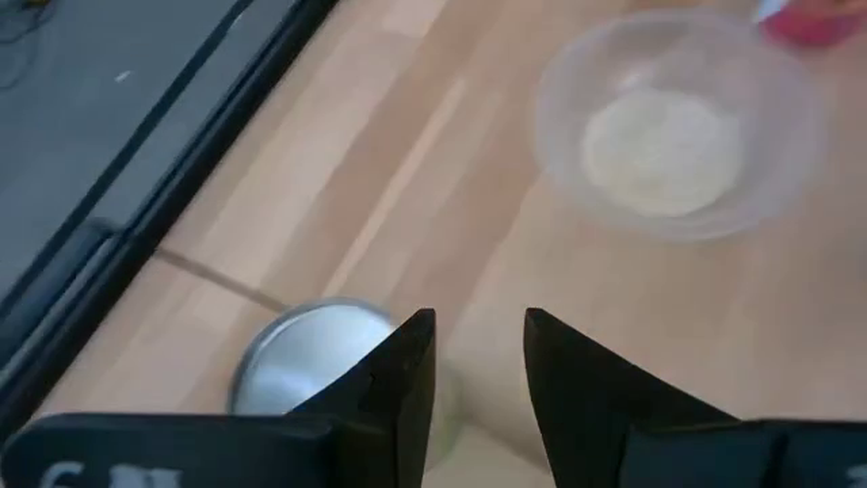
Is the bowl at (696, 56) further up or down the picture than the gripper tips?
Up
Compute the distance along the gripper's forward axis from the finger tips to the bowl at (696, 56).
21.4 cm
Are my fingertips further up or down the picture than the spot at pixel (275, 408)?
Up
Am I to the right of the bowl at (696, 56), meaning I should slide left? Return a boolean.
False
